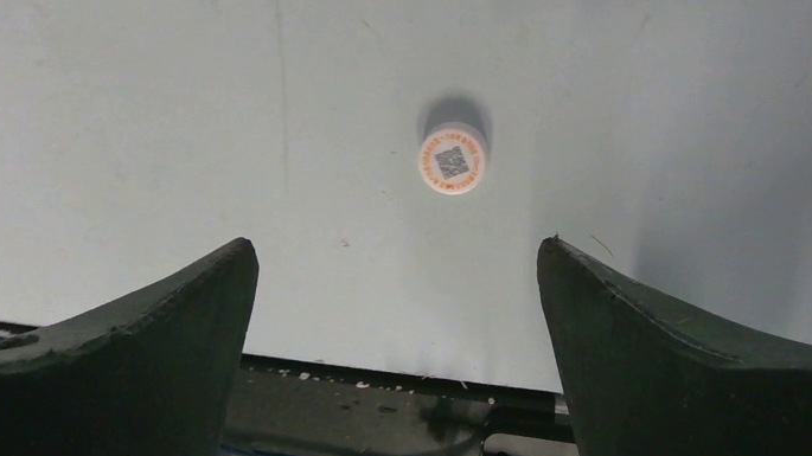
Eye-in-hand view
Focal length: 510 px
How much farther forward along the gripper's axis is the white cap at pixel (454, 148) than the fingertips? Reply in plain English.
6.8 centimeters along the approach axis.
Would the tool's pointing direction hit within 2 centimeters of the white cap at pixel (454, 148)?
nope
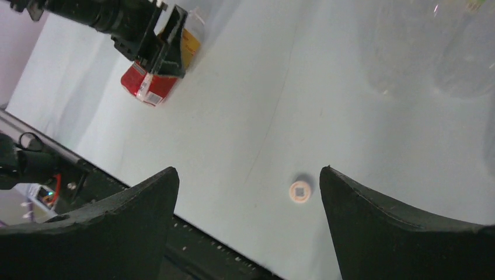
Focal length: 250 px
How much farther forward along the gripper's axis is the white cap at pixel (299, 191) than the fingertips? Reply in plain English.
8.3 centimeters along the approach axis.
